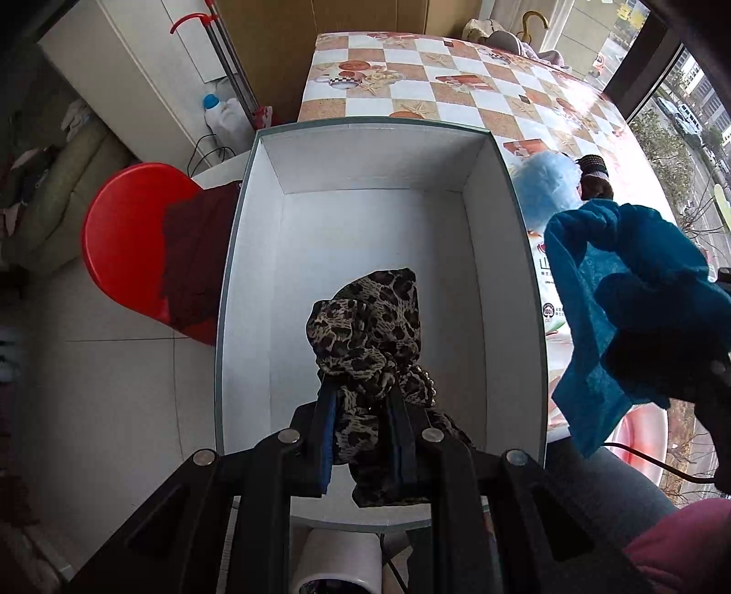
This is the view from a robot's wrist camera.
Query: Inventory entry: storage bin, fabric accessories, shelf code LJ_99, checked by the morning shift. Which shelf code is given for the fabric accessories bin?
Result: The shelf code is LJ_99.
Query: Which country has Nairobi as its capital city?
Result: Nairobi is the capital of Kenya.
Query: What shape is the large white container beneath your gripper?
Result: Rectangular
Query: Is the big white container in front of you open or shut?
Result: Open at the top
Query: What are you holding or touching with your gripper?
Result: I am gripping a bunched-up cloth with a leopard print.
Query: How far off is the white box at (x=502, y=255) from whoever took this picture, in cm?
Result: 20.2 cm
